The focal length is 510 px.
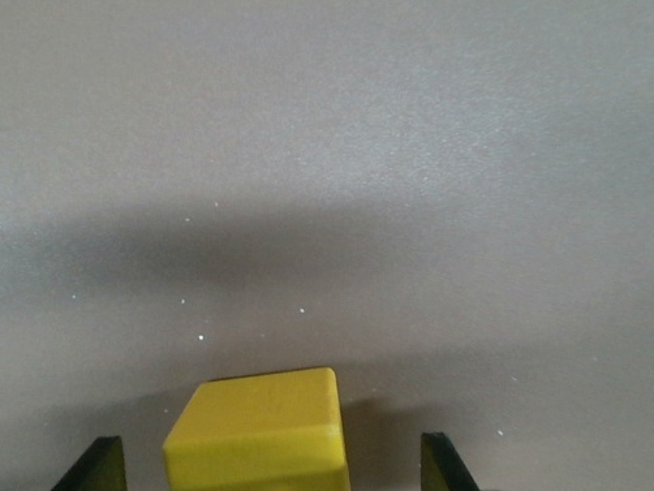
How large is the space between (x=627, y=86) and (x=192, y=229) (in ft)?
0.50

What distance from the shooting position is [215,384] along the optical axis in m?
0.17

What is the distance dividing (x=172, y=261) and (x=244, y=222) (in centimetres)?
2.8

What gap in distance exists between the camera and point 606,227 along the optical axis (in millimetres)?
175

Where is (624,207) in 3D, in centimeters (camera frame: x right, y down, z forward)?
(10.1, -1.3, 17.4)

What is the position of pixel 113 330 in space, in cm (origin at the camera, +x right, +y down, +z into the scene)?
(-7.5, 3.0, 17.3)

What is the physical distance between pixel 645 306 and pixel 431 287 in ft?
0.25

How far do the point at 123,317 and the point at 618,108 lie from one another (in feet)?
0.60

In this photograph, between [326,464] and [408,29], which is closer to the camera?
[326,464]

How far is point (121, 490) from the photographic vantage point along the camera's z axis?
0.466ft

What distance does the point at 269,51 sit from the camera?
16.7 cm

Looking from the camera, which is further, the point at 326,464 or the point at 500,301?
the point at 500,301

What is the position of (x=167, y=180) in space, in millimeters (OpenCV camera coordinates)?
(-54, -22, 169)

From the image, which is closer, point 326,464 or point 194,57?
point 326,464

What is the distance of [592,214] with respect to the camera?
0.17 m

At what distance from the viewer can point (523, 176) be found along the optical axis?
0.566 ft

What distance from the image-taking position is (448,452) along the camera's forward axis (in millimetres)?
135

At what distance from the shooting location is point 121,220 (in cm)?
17.0

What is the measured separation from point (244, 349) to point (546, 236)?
0.365 ft

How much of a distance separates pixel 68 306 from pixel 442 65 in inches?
5.97

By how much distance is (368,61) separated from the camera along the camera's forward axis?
6.61 inches
